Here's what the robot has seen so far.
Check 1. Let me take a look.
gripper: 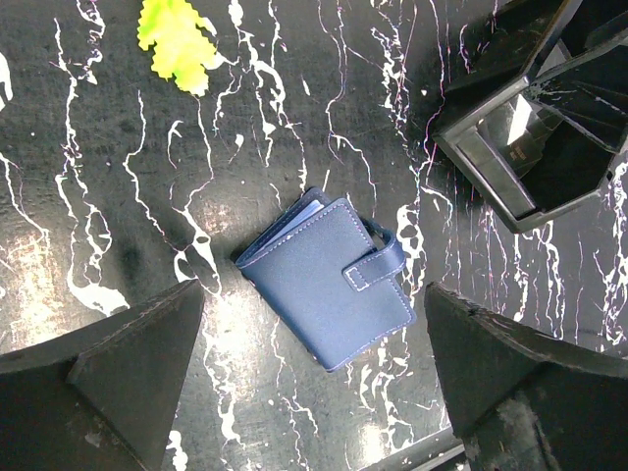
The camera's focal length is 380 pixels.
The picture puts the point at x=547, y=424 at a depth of 7.0 centimetres.
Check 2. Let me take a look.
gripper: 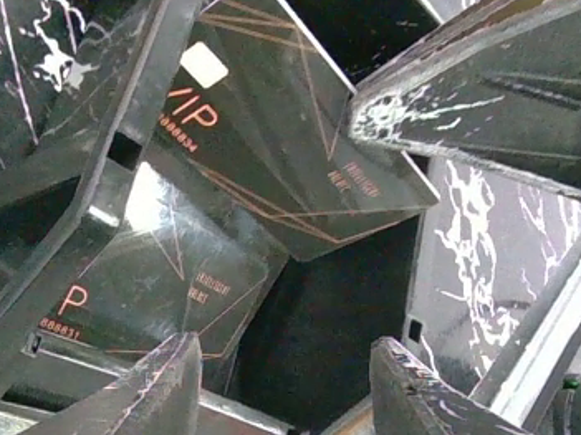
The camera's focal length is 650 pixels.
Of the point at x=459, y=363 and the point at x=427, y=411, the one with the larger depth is the point at x=459, y=363.
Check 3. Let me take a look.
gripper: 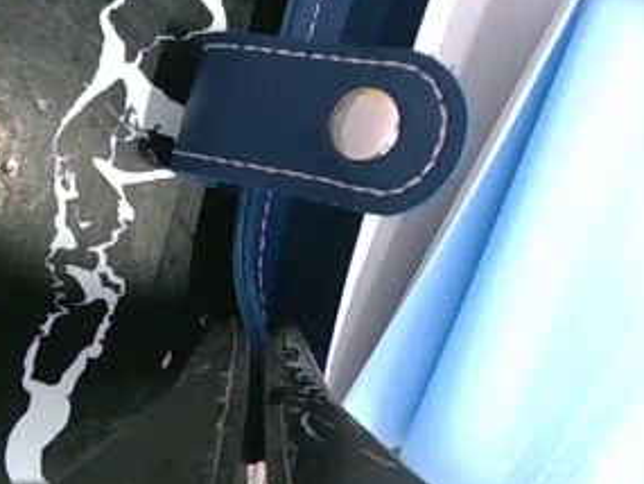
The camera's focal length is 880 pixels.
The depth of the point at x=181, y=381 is 11.3 centimetres.
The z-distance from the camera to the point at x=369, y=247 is 14.5 centimetres.
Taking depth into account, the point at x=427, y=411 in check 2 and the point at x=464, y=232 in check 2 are 30.8 centimetres apart.
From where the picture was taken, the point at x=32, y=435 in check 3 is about 13.6 centimetres away.
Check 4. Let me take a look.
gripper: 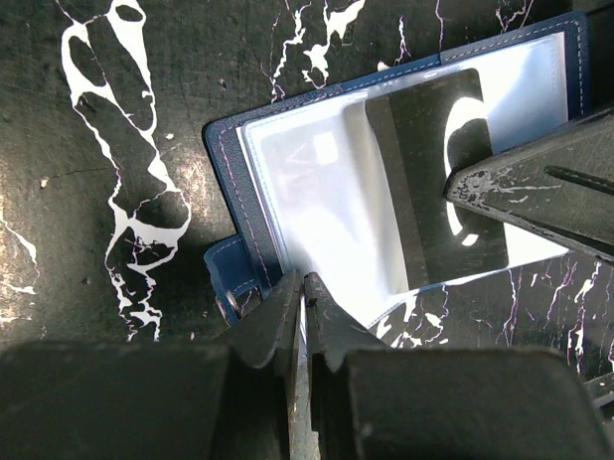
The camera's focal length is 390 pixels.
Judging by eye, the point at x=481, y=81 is 15.3 centimetres from the camera.
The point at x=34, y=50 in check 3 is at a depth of 12.6 centimetres.
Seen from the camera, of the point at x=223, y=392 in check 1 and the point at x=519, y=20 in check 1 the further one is the point at x=519, y=20 in check 1.
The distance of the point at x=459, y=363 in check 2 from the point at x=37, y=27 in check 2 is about 28.0 centimetres.
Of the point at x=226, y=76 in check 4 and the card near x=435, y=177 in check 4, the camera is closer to the point at x=226, y=76 in check 4.
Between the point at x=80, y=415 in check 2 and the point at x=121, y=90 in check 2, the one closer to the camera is the point at x=80, y=415 in check 2.
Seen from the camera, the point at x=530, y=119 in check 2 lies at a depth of 16.0 centimetres.
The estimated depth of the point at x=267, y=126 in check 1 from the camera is 24.6 centimetres.
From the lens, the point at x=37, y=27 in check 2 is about 21.4 centimetres away.
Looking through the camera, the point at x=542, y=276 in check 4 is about 24.2 centimetres away.
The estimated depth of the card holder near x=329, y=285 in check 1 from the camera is 24.6 centimetres.
